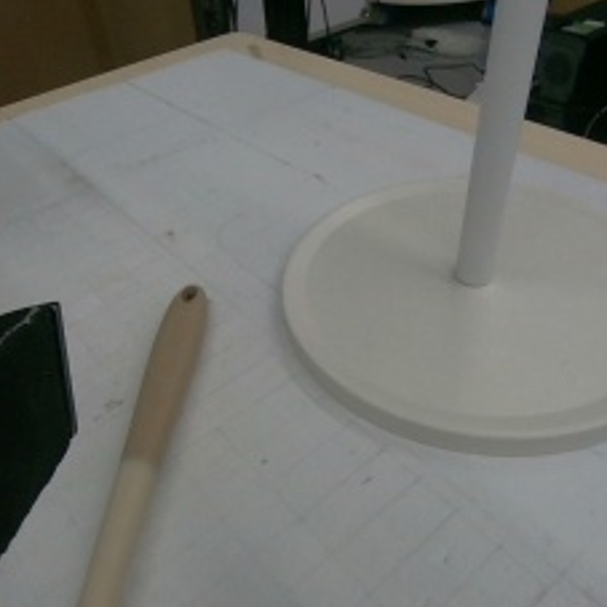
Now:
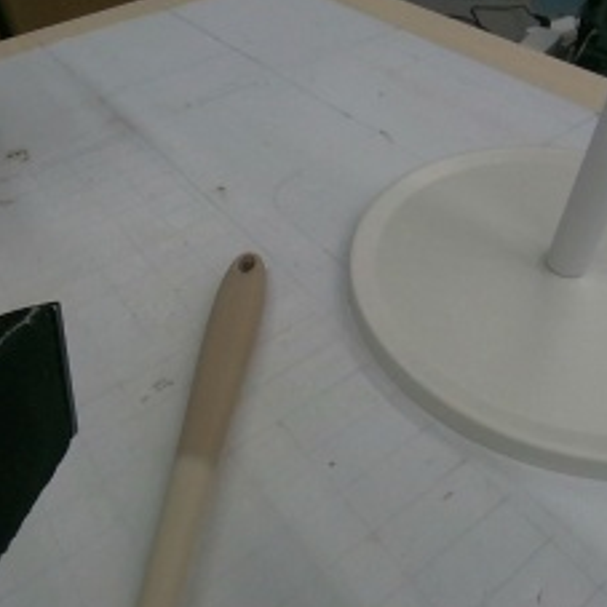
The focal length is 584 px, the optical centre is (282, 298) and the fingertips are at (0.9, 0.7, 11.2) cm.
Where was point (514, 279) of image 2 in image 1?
[428, 292]
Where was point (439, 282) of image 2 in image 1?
[361, 298]
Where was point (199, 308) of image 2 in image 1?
[146, 336]
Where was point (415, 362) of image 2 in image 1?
[338, 367]
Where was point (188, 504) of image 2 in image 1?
[132, 502]
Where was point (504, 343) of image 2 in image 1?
[417, 346]
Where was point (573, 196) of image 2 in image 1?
[467, 213]
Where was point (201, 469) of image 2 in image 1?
[144, 471]
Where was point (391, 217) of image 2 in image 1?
[320, 247]
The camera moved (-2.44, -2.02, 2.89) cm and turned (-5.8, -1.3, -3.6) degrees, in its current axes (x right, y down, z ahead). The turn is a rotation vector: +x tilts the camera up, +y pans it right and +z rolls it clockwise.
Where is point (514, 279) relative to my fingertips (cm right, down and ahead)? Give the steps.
In image 1: (428, 292)
Lens distortion: small
Corrected for the turn = (428, 292) rotated by (5.8, 1.3, 3.6) degrees = (445, 242)
Parallax in x = 445 - 514 = -69 px
Pixels from centre = 445 - 282 = 163 px
Depth = (focal length * move right - pixels from centre * move ahead) / parallax = (584 * (-2.44) - 163 * 2.89) / (-69) = (-1424.96 - 471.07) / (-69) = -1896.03 / (-69) = 27.5 cm
Right of the camera = (x - centre x) * depth / focal length = (514 - 282) * 27.5 / 584 = 10.9 cm
Down from the camera = (y - centre y) * depth / focal length = (279 - 298) * 27.5 / 584 = -0.9 cm
Offset = (right, down, depth) - fingertips = (10.9, -0.9, 27.5) - (0.9, 0.7, 11.2) = (10.0, -1.6, 16.3) cm
Between the fingers? no
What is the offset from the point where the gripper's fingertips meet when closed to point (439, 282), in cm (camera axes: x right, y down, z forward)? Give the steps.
In image 1: (361, 298)
Lens distortion: small
Corrected for the turn = (361, 298) rotated by (5.8, 1.3, 3.6) degrees = (377, 244)
Parallax in x = 377 - 439 = -62 px
Pixels from centre = 377 - 282 = 95 px
Depth = (focal length * move right - pixels from centre * move ahead) / parallax = (584 * (-2.44) - 95 * 2.89) / (-62) = (-1424.96 - 274.55) / (-62) = -1699.51 / (-62) = 27.4 cm
Right of the camera = (x - centre x) * depth / focal length = (439 - 282) * 27.4 / 584 = 7.4 cm
Down from the camera = (y - centre y) * depth / focal length = (282 - 298) * 27.4 / 584 = -0.8 cm
Offset = (right, down, depth) - fingertips = (7.4, -0.8, 27.4) - (0.9, 0.7, 11.2) = (6.5, -1.5, 16.2) cm
Between the fingers? no
